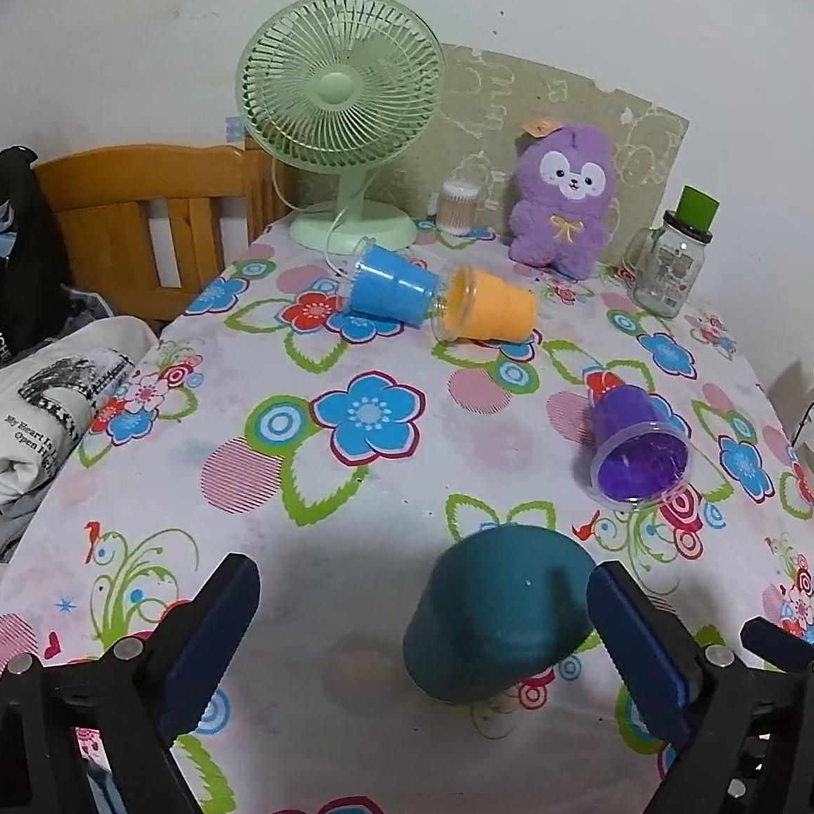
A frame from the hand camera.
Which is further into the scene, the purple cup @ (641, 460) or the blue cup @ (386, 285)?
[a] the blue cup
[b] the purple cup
a
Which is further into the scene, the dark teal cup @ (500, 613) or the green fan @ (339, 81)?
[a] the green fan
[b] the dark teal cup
a
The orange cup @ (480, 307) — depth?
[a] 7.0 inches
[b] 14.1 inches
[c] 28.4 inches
b
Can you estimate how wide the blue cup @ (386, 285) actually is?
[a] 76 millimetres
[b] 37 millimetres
a
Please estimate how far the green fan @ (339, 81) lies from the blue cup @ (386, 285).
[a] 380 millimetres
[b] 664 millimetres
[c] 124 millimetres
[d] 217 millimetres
d
